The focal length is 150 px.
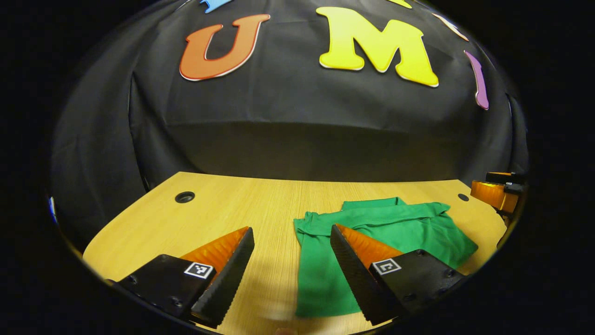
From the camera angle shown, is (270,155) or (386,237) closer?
(386,237)

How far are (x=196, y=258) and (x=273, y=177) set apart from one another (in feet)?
1.103

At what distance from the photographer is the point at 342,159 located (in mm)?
358

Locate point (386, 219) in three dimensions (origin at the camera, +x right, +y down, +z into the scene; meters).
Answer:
(0.185, 0.117, 0.250)

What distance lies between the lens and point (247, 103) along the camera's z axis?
31.4 cm

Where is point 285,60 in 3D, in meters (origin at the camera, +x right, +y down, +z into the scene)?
(-0.027, -0.293, 0.265)

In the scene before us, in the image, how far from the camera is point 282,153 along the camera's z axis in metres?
0.358

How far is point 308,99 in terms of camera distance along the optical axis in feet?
0.991

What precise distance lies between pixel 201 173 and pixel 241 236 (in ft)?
1.310

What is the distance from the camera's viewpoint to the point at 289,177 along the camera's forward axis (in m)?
0.396

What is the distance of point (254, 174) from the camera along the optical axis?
1.288 ft

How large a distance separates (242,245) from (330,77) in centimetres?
37.3

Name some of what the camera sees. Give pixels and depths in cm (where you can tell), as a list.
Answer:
- table (242, 214)
- green shirt (386, 232): 22.0 cm

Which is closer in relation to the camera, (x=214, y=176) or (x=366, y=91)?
(x=366, y=91)

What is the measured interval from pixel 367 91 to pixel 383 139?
0.140 meters

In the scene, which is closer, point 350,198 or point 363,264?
point 363,264

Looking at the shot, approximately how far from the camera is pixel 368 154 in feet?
1.135

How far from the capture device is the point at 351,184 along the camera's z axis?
39.8cm
